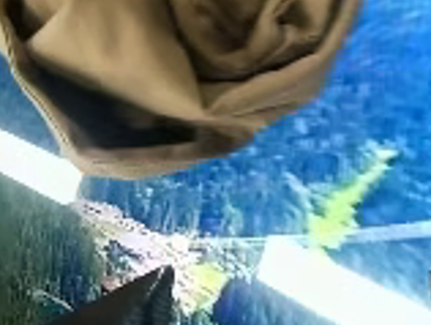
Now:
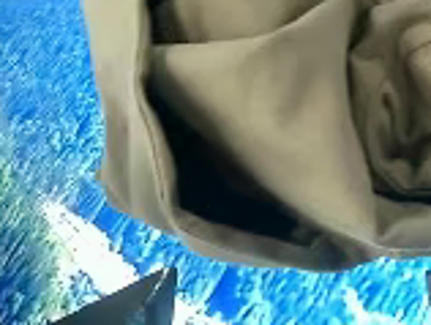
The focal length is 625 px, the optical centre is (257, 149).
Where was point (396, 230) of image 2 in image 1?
[219, 98]
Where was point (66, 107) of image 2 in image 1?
hidden
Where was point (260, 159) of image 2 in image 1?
[115, 87]
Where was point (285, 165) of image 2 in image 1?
[128, 84]
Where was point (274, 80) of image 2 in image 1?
[91, 29]
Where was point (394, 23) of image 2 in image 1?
out of view
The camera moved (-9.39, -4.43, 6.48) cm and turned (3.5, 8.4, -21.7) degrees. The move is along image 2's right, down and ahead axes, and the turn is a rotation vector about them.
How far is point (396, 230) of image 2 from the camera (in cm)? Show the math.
Match in image 1: (219, 98)
Lens distortion: small
Corrected for the turn = (219, 98) rotated by (-3.5, -8.4, 21.7) degrees = (143, 107)
Shift in x = 143 - 396 = -253 px
Pixels from centre = 143 - 257 = -114 px
Depth = (focal length * move right - pixels from centre * move ahead) / shift = (625 * (-9.39) - (-114) * 6.48) / (-253) = (-5868.75 - (-738.72)) / (-253) = -5130.03 / (-253) = 20.3 cm
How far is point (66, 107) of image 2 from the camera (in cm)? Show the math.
Match in image 1: hidden, so can't triangulate
Estimated depth ≈ 38.7 cm
